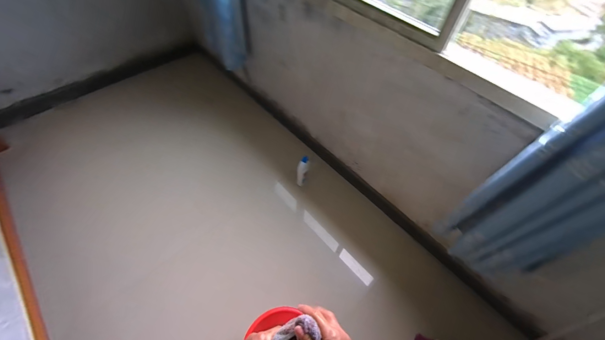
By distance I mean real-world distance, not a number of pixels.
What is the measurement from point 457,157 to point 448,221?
0.816ft

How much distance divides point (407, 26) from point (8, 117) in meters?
2.236

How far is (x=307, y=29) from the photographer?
1.256m

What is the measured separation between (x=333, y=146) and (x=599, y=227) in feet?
3.692

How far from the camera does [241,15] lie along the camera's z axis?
150.4cm

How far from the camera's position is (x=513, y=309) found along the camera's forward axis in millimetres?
1164

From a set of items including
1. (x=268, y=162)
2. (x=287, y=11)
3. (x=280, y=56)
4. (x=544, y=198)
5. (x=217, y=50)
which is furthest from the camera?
(x=268, y=162)

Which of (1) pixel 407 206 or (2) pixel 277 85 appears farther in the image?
(2) pixel 277 85

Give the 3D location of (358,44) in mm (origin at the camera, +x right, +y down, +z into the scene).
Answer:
(231, -521, 1103)

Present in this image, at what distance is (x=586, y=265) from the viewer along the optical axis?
2.940 ft

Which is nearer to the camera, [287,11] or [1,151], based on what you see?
[287,11]

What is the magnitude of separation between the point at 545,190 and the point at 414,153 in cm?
54.3

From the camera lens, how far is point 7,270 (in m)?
0.964

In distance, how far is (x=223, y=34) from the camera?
1.497 metres

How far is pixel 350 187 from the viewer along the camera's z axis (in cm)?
156.1

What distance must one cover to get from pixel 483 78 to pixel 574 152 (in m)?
0.315

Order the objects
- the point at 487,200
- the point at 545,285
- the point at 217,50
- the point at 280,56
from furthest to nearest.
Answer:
the point at 217,50
the point at 280,56
the point at 545,285
the point at 487,200

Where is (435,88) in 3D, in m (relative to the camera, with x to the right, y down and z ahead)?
(0.471, -0.291, 0.942)

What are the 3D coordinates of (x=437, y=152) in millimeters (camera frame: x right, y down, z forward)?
(553, -73, 1083)

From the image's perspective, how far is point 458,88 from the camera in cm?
86.8

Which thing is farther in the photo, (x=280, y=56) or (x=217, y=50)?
(x=217, y=50)

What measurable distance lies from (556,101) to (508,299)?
0.926m

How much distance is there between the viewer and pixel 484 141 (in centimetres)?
88.5
